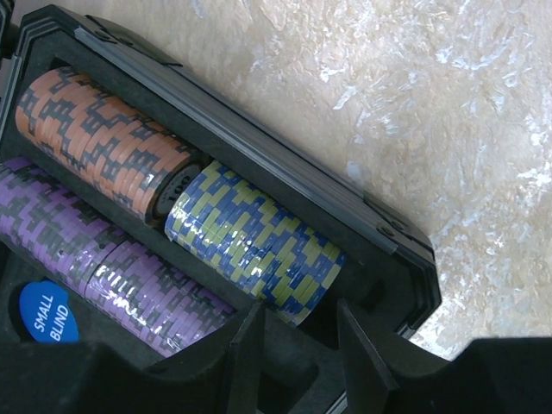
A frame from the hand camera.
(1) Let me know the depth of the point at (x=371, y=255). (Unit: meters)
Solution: 0.145 meters
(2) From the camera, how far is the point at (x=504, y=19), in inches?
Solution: 6.0 inches
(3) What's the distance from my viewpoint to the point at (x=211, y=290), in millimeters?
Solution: 170 millimeters
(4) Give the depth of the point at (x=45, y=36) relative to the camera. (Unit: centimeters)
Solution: 16.6 centimeters
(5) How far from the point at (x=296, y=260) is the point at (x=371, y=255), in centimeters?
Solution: 3.0 centimeters
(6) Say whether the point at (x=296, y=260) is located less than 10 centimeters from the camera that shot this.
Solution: no
